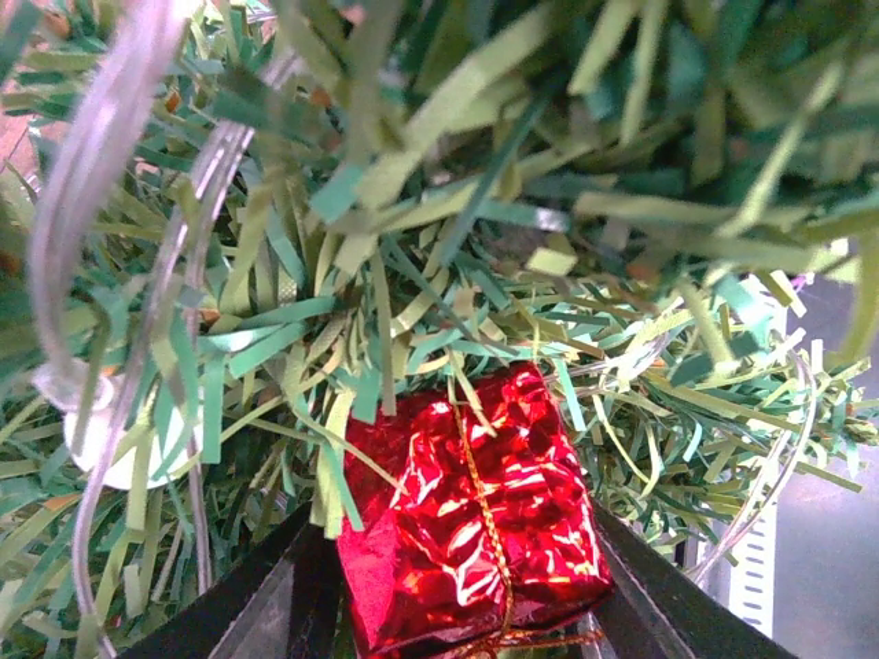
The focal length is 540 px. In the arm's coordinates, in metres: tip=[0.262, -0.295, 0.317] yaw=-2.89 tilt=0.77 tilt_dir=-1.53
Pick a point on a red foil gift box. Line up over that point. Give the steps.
Red foil gift box: at (426, 577)
Where the gripper would land: (448, 530)
Offset right in the image ≈ -0.007 m
Offset up in the image ≈ -0.006 m
Image right, in the arm's axes = (cos(yaw), sin(yaw)) = (cos(-2.89), sin(-2.89)) = (-0.969, -0.249)
Image up, in the arm's axes = (-sin(yaw), cos(yaw)) = (0.249, -0.969)
Move = offset right × image right + offset up × image up = -0.007 × (-0.969, -0.249) + (-0.006) × (0.249, -0.969) = (0.005, 0.008) m
Target = tip + move = (0.262, -0.295) + (0.005, 0.008) = (0.267, -0.287) m
Length of the move = √(0.005² + 0.008²) = 0.009 m
Lined up before moving (within 0.02 m)? 0.009 < 0.02, so yes
